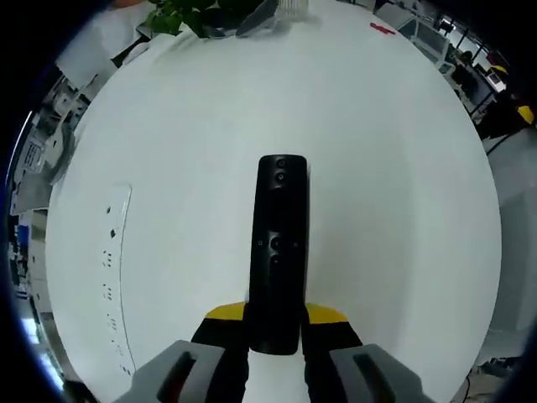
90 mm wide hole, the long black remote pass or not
Yep
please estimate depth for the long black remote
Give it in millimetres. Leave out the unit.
102
